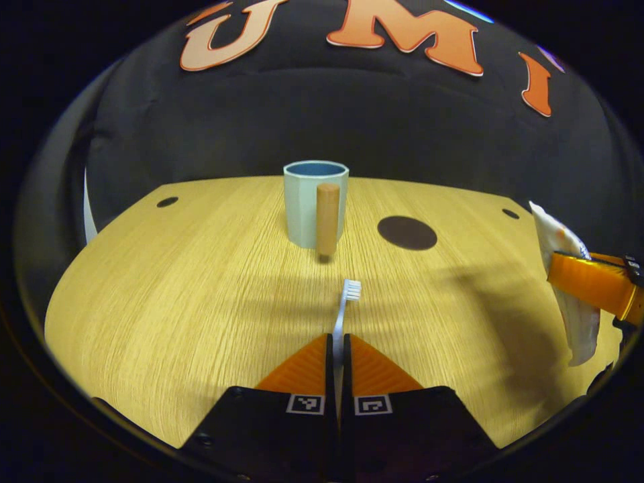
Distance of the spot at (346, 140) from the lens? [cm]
Approx. 44 centimetres.
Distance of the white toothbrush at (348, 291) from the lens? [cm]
Approx. 20 centimetres.
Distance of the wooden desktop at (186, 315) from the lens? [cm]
Approx. 19 centimetres.
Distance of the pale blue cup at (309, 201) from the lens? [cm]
Approx. 24 centimetres.
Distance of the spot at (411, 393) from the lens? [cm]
Approx. 6 centimetres.
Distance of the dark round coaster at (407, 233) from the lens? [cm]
Approx. 32 centimetres.
